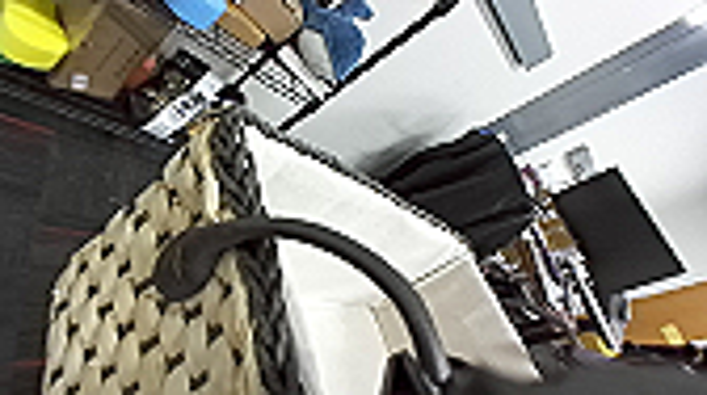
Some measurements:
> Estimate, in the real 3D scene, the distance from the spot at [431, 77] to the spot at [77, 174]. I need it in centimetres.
Somewhere around 135.0 centimetres.
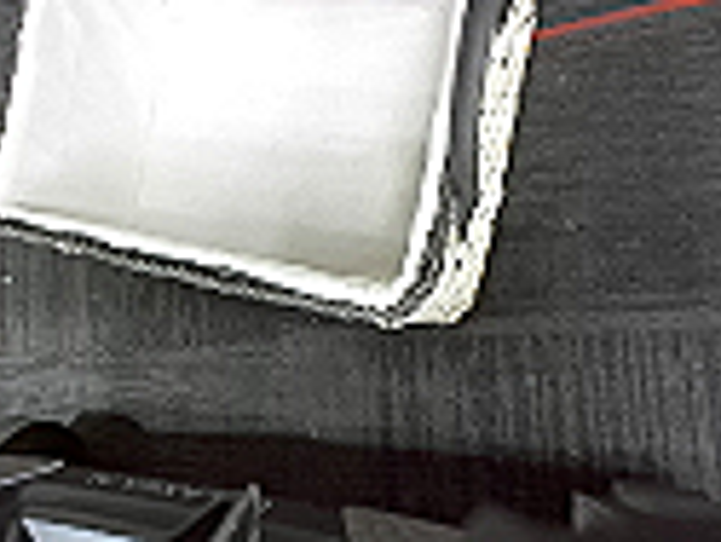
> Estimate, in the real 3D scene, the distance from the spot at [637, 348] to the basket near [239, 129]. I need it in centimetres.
Somewhere around 39.8 centimetres.
